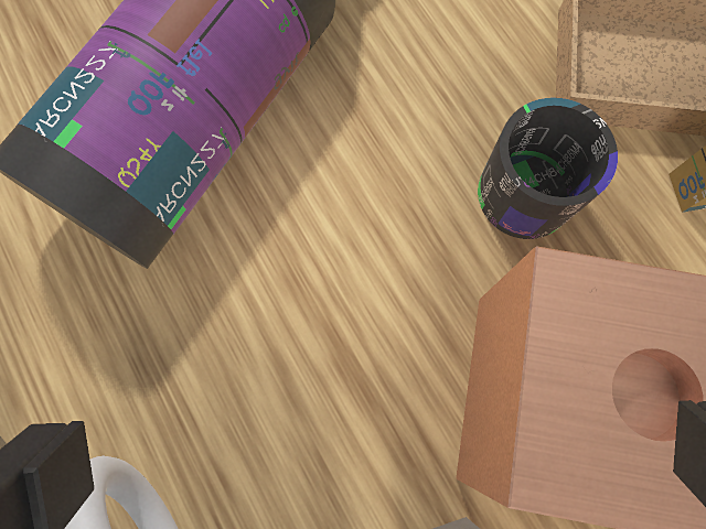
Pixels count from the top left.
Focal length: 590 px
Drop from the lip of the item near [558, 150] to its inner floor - 1.4 in
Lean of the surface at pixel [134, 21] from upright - 75°
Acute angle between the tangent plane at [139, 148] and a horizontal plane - 38°
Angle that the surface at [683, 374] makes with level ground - 90°
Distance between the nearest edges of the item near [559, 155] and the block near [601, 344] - 1.0 in
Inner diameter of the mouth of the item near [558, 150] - 1.3 in
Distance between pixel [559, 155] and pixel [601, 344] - 4.0 in
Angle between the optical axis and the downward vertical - 15°
